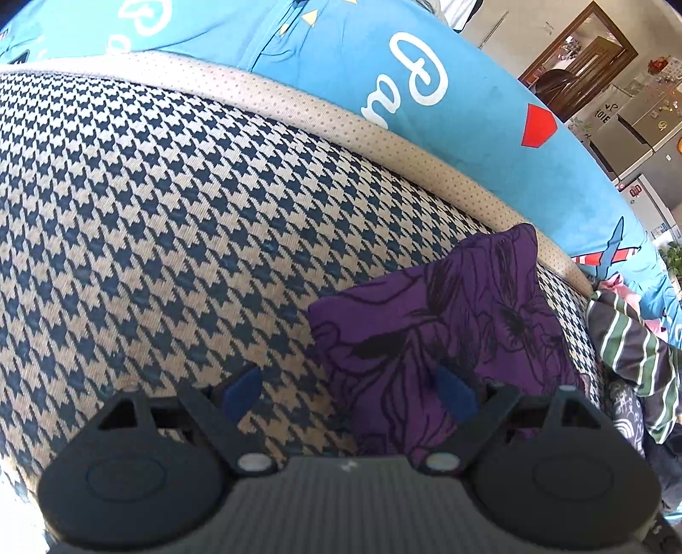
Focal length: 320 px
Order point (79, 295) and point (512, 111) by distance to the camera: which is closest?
Point (79, 295).
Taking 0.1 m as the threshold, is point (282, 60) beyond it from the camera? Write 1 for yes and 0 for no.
1
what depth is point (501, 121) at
0.30 m.
